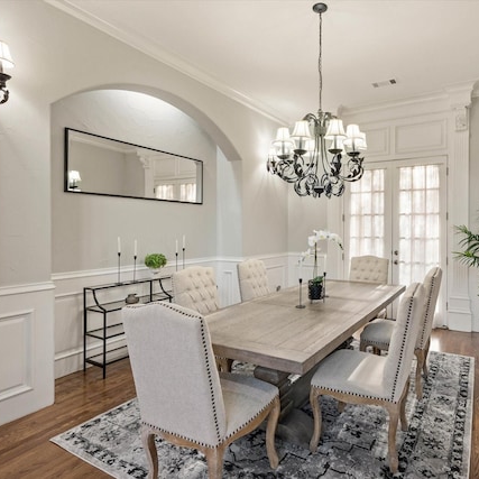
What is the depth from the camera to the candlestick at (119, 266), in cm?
375.2
